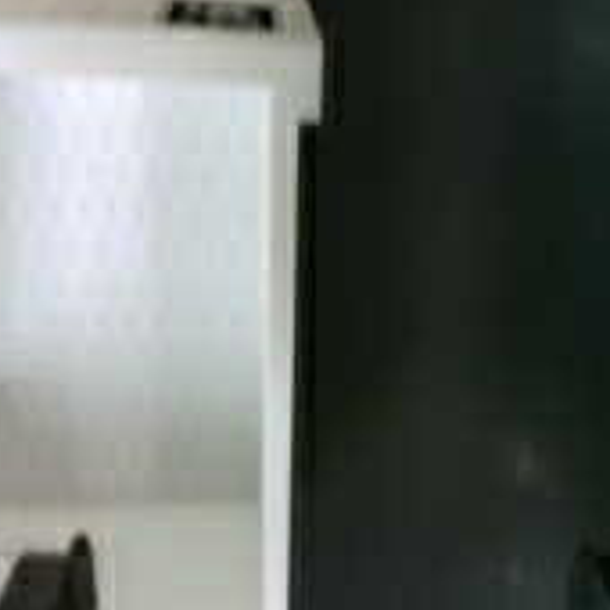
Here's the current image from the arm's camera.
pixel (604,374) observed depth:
6.6 in
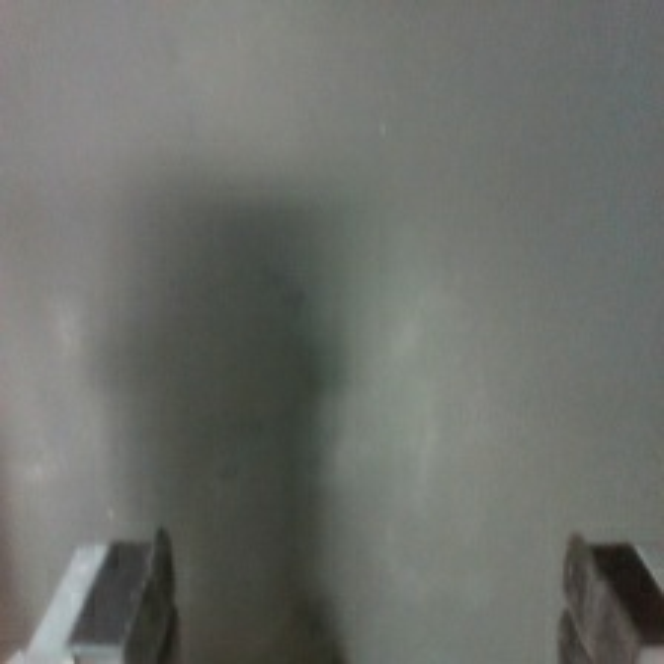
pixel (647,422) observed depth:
6.6 in
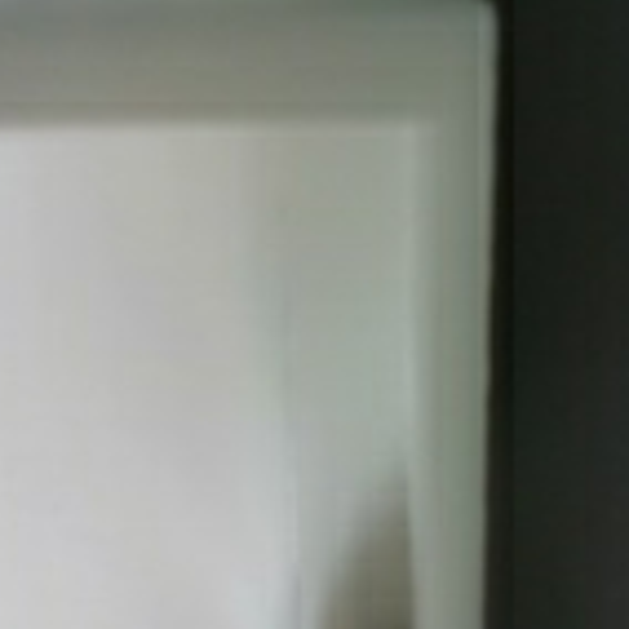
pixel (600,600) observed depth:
7.5 in
